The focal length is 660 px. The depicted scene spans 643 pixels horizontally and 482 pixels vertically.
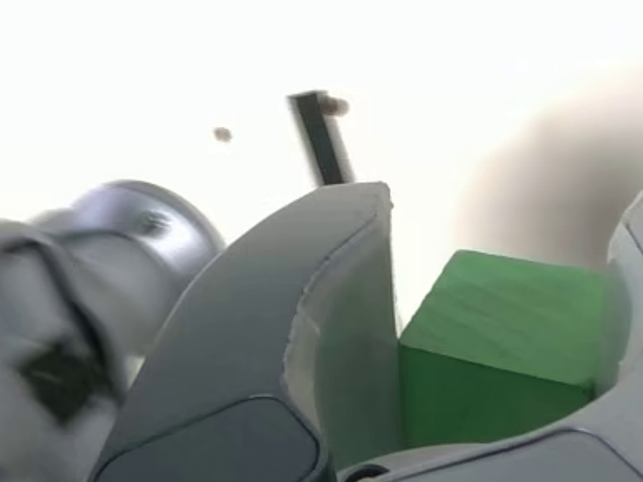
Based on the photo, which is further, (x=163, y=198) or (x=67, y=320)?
(x=163, y=198)

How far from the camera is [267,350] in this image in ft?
0.267

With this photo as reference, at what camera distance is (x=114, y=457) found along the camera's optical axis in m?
0.073

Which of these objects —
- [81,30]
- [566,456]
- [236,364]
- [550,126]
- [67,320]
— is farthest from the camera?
[81,30]

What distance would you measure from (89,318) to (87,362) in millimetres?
19

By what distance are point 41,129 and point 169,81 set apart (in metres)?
0.089

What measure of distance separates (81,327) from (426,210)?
16.5cm

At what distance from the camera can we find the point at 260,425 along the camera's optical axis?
73mm

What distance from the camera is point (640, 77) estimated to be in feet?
0.823

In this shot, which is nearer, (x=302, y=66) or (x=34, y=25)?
(x=302, y=66)

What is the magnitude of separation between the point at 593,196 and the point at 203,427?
9.73 inches

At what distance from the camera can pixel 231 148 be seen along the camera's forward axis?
0.333 metres

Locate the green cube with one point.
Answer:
[504, 332]

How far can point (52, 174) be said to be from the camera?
0.381m

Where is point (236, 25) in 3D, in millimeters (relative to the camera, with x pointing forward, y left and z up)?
(304, 38, 98)

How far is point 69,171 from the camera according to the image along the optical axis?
37.6 cm

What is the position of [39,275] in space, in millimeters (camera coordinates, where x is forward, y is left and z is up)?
(292, 120, -15)

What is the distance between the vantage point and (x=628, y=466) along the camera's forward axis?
0.056 meters
